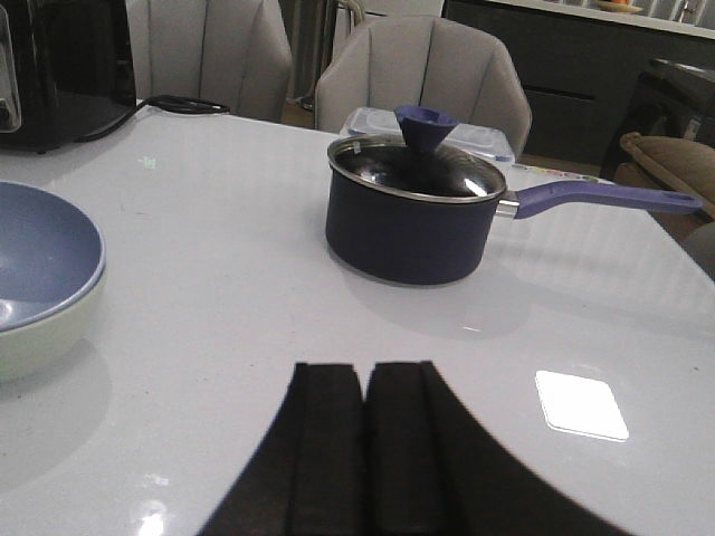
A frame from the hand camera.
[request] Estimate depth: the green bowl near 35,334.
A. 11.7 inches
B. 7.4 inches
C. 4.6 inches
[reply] A. 11.7 inches
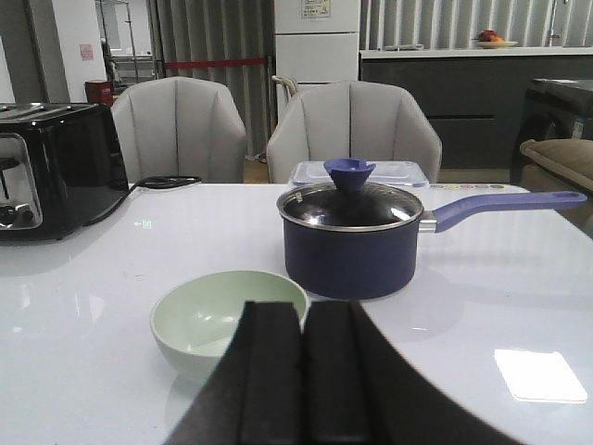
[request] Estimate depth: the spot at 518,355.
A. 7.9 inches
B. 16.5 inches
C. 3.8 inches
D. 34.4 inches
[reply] B. 16.5 inches
